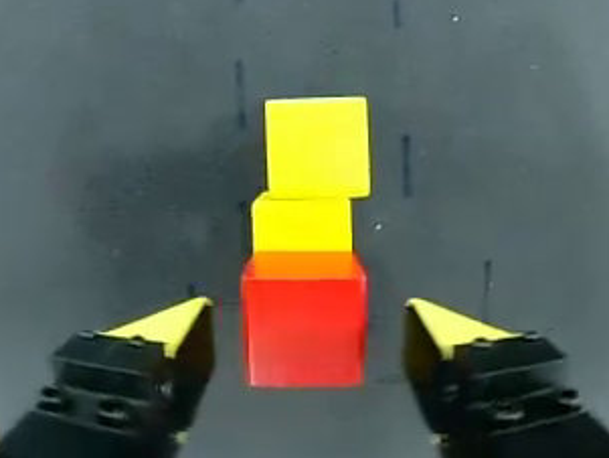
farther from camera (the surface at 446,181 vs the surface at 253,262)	The surface at 446,181.
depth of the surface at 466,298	0.228 m.
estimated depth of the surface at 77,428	0.066 m.
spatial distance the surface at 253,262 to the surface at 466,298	0.159 m.
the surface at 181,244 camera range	0.222 m.
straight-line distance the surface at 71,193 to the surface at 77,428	0.185 m.
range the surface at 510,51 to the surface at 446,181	0.083 m.
